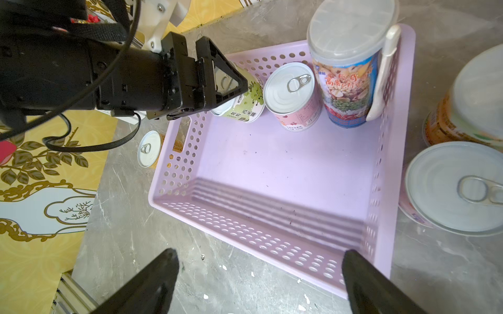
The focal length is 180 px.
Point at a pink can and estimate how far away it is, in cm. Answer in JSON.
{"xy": [290, 97], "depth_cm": 24.7}
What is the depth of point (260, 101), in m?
0.285
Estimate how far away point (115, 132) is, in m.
0.639
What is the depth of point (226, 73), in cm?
21.4
